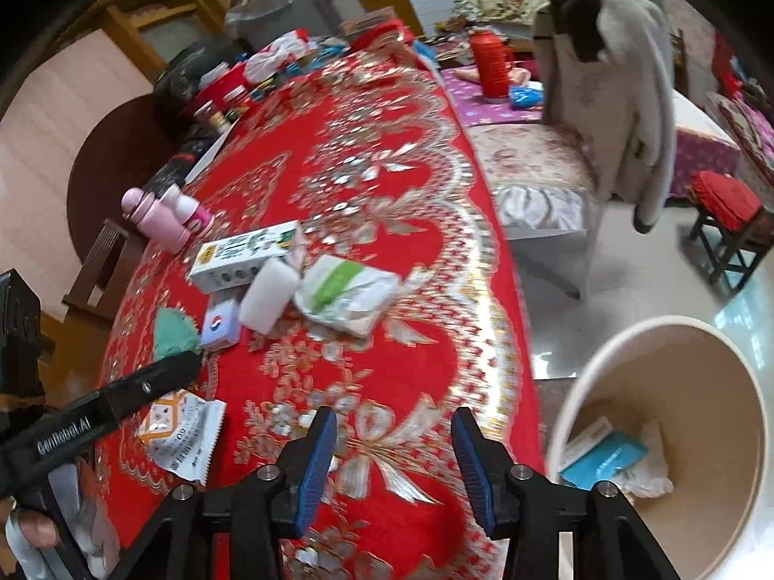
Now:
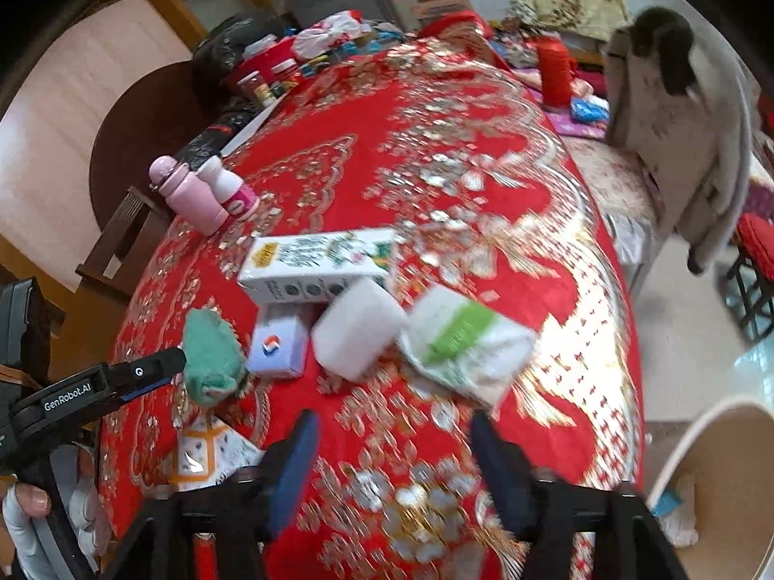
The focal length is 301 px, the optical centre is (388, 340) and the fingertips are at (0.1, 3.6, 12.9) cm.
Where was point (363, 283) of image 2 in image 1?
[269, 262]
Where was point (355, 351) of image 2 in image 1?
[264, 311]
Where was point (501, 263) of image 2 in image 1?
[381, 231]
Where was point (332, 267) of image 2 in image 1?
[250, 255]
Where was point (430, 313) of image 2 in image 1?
[315, 274]
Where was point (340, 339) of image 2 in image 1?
[252, 302]
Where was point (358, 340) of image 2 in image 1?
[265, 304]
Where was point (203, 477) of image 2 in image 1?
[168, 433]
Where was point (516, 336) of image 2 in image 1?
[376, 278]
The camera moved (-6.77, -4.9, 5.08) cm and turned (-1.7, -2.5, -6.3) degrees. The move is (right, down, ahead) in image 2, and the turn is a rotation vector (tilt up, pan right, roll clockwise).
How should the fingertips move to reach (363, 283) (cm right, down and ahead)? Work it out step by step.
Match in image 1: (269, 262)
Lens distortion: too large to triangulate
Depth ≈ 18.9 cm
Right of the camera = (x - centre x) · depth / focal length = (363 - 388) · 18.9 / 301 = -1.6 cm
Down from the camera = (y - centre y) · depth / focal length = (283 - 340) · 18.9 / 301 = -3.6 cm
From the fingertips = (right, down, depth) - fingertips = (-1.6, -3.6, 18.9) - (0.1, 3.6, 12.9) = (-1.7, -7.2, 6.0) cm
Would the fingertips close on that exact spot? no
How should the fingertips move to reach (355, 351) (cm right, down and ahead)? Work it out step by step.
Match in image 1: (264, 311)
Lens distortion: too large to triangulate
Depth ≈ 18.4 cm
Right of the camera = (x - centre x) · depth / focal length = (355 - 388) · 18.4 / 301 = -2.0 cm
Down from the camera = (y - centre y) · depth / focal length = (351 - 340) · 18.4 / 301 = 0.7 cm
From the fingertips = (right, down, depth) - fingertips = (-2.0, 0.7, 18.4) - (0.1, 3.6, 12.9) = (-2.1, -2.9, 5.5) cm
Would the fingertips close on that exact spot? no
